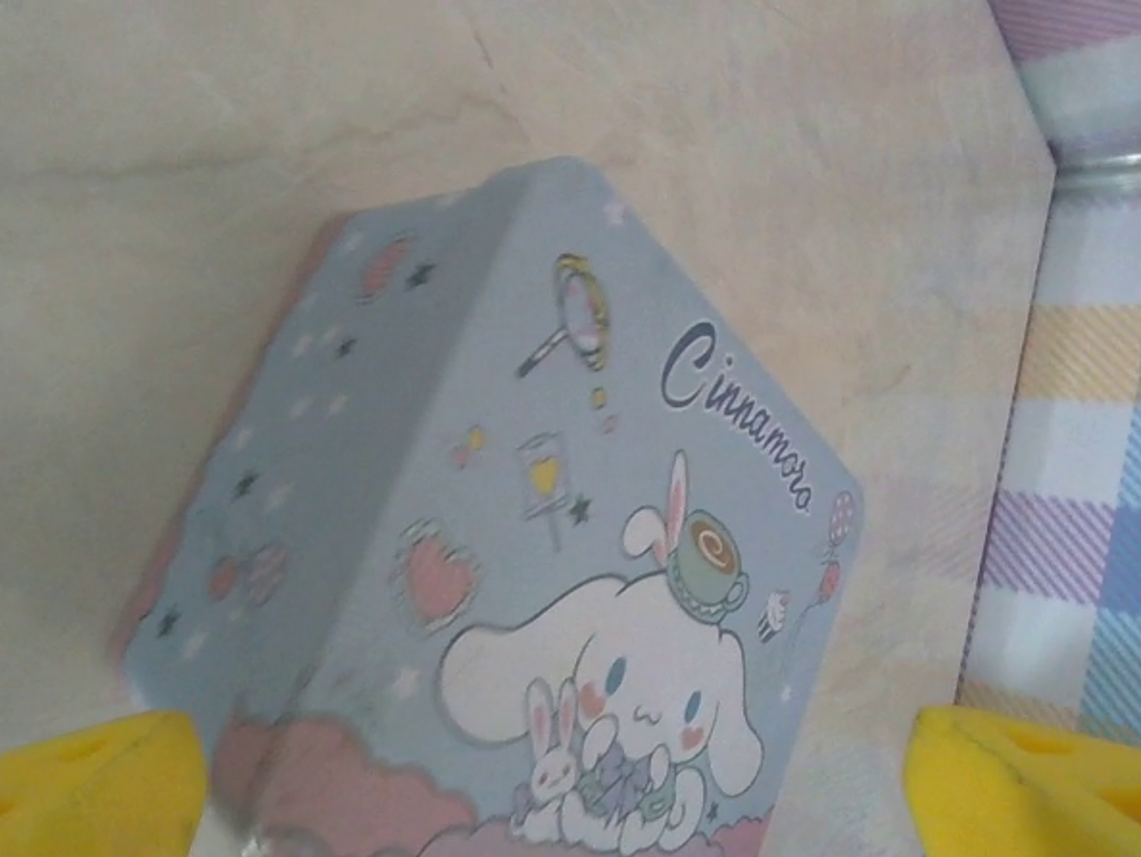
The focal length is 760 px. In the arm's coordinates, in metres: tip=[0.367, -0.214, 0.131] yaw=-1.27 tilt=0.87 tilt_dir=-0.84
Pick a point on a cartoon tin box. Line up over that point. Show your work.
Cartoon tin box: pixel (486, 604)
Spot straight below the gripper: (380, 670)
Gap right in the image ≈ 0.022 m
Gap up in the image ≈ 0.006 m
Image right, in the arm's axes = (cos(yaw), sin(yaw)) = (cos(-1.27), sin(-1.27)) = (0.296, -0.955)
Image up, in the arm's axes = (-sin(yaw), cos(yaw)) = (0.955, 0.296)
Move = gap right × image right + gap up × image up = 0.022 × (0.296, -0.955) + 0.006 × (0.955, 0.296) = (0.012, -0.019) m
Goal = tip + move = (0.367, -0.214) + (0.012, -0.019) = (0.379, -0.233) m
Distance to move = √(0.012² + (-0.019)²) = 0.022 m
Lined up already (within 0.02 m)? 0.022 ≥ 0.02, so no
